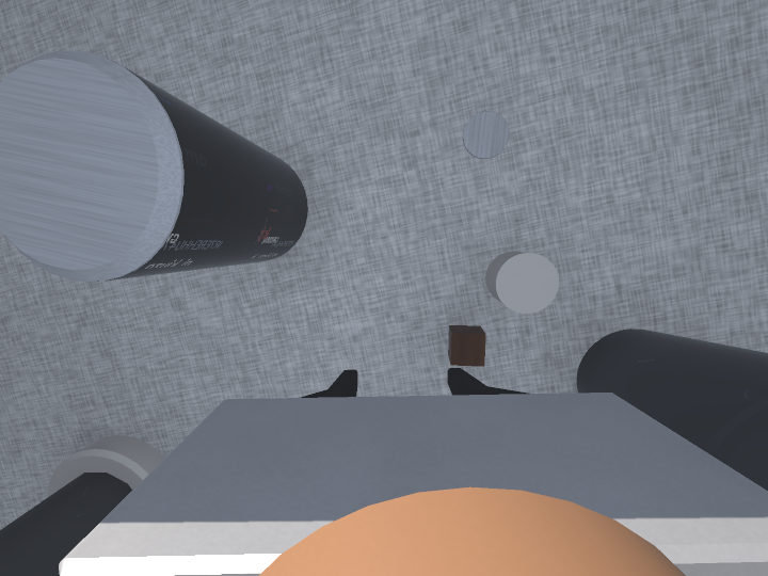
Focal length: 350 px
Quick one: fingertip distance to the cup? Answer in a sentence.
Right now, the cup is 109mm from the gripper tips.
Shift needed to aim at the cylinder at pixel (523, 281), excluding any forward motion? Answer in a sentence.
To point right at the cylinder at pixel (523, 281), I need to shift 63mm right and 44mm up.
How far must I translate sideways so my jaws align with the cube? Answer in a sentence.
Measured sideways from the fingers, the position of the cube is 38mm right.
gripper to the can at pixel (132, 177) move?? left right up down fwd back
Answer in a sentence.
Reaching the can at pixel (132, 177) means the fingers travel 80mm left, 81mm up and 60mm back.
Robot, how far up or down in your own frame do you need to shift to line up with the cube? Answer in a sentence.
The vertical component of the cube's offset from the gripper axis, in the wrist image, is 6mm up.
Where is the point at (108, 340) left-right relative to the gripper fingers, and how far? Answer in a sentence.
Relative to the jaws, the side-to-side position of the point at (108, 340) is 199mm left.
